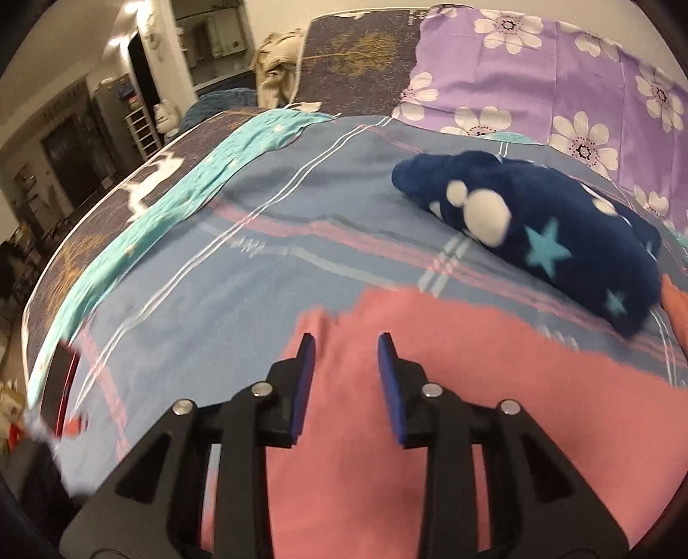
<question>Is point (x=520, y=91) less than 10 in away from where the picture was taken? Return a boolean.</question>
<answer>false</answer>
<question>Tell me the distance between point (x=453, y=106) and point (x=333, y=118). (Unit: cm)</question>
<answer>38 cm</answer>
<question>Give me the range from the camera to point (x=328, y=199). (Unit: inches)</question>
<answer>16 in</answer>
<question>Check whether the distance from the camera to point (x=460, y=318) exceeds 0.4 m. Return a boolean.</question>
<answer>false</answer>
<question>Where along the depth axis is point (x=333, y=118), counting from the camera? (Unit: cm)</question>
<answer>56 cm</answer>
